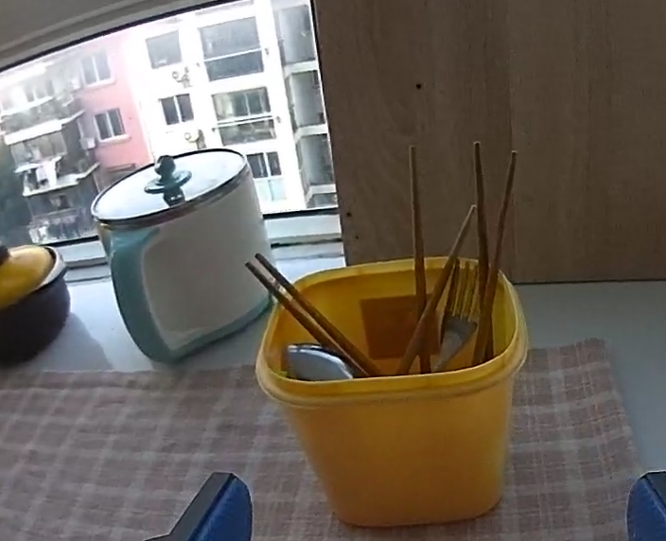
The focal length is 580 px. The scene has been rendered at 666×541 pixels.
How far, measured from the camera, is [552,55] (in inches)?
18.90

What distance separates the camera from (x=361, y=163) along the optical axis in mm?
562

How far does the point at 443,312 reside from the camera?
14.46 inches

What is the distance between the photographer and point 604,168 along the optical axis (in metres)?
0.509

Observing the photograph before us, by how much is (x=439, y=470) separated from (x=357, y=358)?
0.272ft

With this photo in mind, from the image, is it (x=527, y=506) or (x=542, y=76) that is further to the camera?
(x=542, y=76)

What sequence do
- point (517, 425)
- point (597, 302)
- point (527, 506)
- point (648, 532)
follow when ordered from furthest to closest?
point (597, 302)
point (517, 425)
point (527, 506)
point (648, 532)

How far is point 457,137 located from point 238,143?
0.302 meters

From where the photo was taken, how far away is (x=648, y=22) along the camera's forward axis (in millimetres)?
444

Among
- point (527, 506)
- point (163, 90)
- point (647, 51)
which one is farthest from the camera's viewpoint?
point (163, 90)

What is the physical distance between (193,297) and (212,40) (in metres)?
0.318

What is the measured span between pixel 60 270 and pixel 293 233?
0.955 feet

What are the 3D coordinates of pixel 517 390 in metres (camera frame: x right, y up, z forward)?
(0.148, -0.096, 0.444)

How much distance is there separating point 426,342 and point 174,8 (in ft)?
1.610

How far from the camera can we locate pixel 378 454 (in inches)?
12.11

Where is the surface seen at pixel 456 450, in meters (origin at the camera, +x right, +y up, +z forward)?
(0.066, -0.098, 0.302)

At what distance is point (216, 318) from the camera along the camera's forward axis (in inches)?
22.16

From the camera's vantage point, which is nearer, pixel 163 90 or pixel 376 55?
pixel 376 55

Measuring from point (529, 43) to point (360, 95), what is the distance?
0.536 feet

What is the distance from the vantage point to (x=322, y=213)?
73.8 cm

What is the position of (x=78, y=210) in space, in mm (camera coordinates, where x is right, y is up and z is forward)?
(-380, 94, 806)

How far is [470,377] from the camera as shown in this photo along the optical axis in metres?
0.269

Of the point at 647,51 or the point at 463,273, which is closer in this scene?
the point at 463,273
